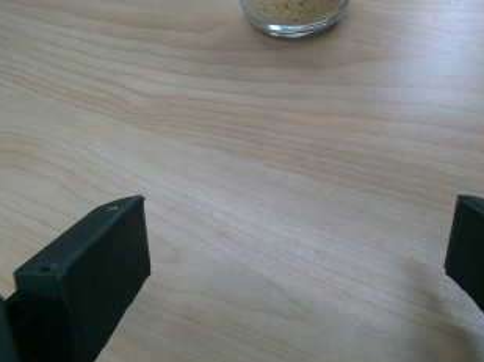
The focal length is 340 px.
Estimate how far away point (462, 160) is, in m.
0.131
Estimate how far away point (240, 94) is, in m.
0.162
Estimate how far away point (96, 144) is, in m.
0.155
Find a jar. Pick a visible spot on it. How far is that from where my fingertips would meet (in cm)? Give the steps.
Where the fingertips would meet: at (295, 207), depth ≈ 11.2 cm
Jar: at (290, 19), depth ≈ 16.6 cm
Ahead = object depth - fingertip depth = 16.6 - 11.2 = 5.4 cm
Right of the fingertips ≈ 0.2 cm
Down from the fingertips ≈ -8.9 cm
Total distance = √(ahead² + right² + down²) = √(5.4² + 0.2² + (-8.9)²) = 10.4 cm
